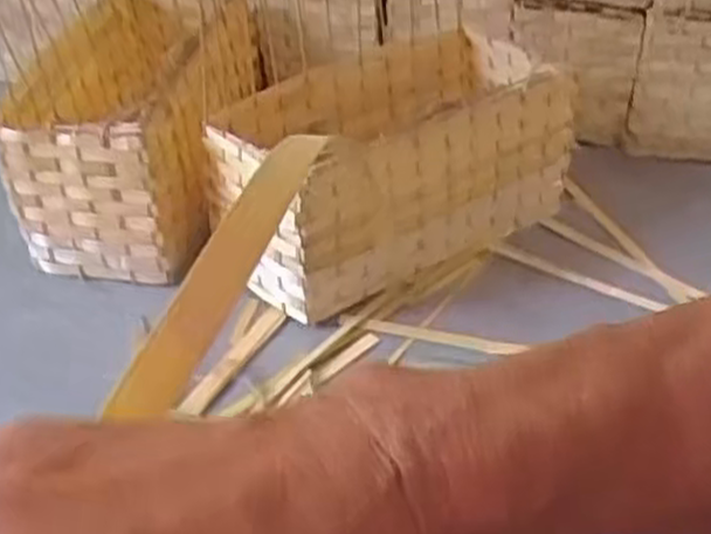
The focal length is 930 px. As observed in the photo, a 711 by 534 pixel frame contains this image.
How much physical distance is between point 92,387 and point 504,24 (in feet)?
2.44

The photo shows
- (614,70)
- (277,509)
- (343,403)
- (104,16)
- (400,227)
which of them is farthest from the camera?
(104,16)

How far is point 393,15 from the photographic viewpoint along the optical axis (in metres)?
1.40

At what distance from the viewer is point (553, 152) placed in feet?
3.92

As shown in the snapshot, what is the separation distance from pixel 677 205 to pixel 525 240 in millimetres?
254

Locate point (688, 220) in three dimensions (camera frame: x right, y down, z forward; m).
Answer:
(0.467, -0.065, 1.301)

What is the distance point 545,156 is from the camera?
1.19 meters

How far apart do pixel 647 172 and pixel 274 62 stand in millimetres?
615

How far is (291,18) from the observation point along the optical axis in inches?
56.98

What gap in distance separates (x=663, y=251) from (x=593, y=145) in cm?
18.9

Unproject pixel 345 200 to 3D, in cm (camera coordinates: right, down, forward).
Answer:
(-1.0, -7.2, 102.3)

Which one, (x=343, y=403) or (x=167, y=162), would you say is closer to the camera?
(x=343, y=403)

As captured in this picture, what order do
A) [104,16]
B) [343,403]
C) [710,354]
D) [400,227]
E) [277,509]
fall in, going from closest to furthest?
1. [277,509]
2. [343,403]
3. [710,354]
4. [400,227]
5. [104,16]

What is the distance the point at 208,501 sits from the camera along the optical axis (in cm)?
17.8

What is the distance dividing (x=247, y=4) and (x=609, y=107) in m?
0.55

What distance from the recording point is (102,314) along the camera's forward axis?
3.782 ft

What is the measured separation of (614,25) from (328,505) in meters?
1.17

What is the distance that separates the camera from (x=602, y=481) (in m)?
0.22

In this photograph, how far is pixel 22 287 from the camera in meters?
1.21

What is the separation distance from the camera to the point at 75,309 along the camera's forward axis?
3.780ft

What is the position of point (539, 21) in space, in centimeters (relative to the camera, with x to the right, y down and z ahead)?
(24.7, -32.8, 125.6)

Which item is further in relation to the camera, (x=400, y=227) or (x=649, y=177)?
(x=649, y=177)

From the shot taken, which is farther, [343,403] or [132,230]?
[132,230]
